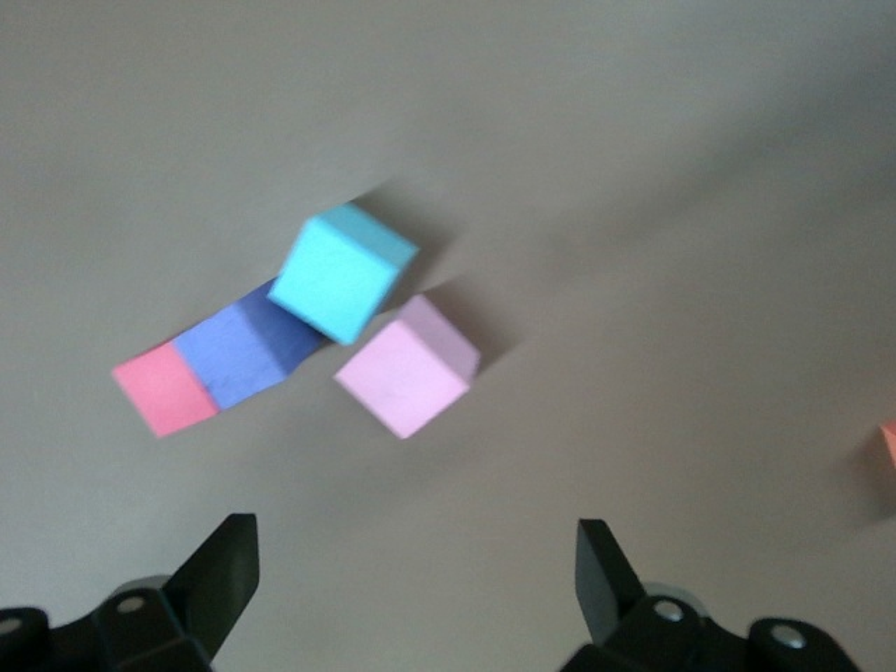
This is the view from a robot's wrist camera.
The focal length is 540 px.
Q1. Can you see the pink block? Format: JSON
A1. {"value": true}

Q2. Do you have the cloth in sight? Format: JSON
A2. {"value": false}

